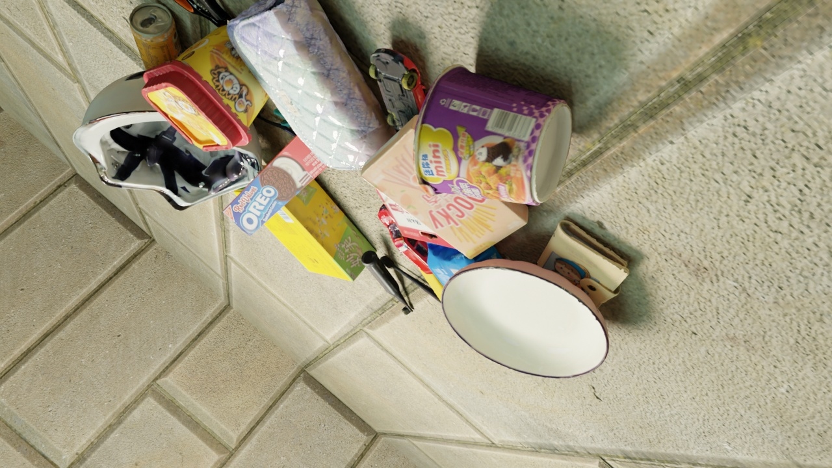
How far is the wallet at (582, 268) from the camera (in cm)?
62.2
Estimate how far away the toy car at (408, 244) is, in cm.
80.3
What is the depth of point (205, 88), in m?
0.62
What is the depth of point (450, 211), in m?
0.59
